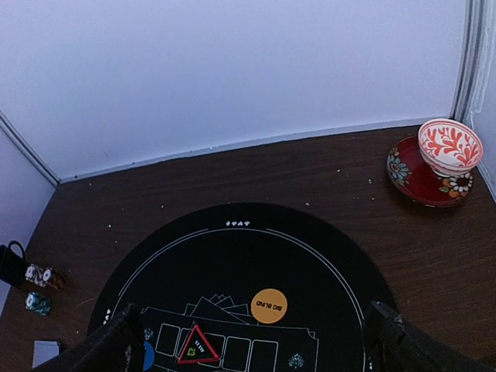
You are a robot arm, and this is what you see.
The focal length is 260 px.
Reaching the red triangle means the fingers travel 0.094 meters to the left, 0.251 meters down and 0.112 meters forward.
